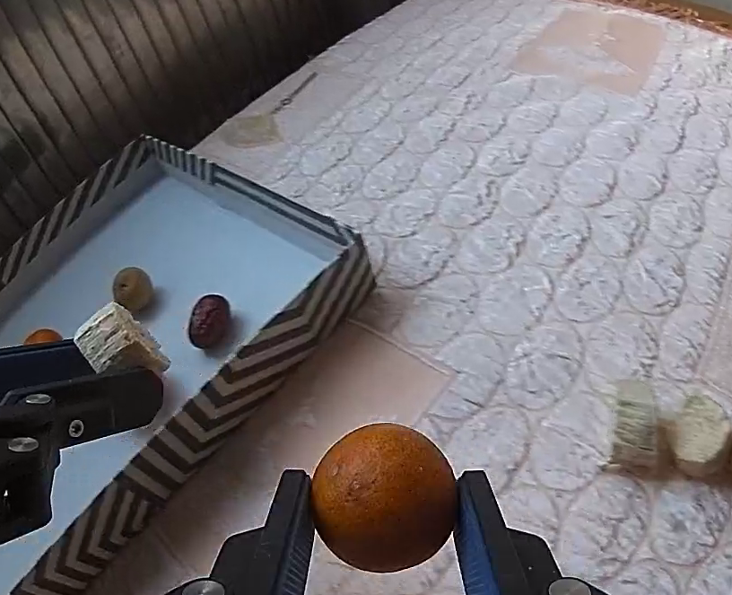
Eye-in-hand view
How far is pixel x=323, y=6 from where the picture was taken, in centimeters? Approx. 60.2 cm
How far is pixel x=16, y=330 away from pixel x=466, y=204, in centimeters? Approx. 30.0 cm
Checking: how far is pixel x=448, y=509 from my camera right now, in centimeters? Approx. 10.6 cm
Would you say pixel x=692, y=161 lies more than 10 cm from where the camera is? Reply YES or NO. YES
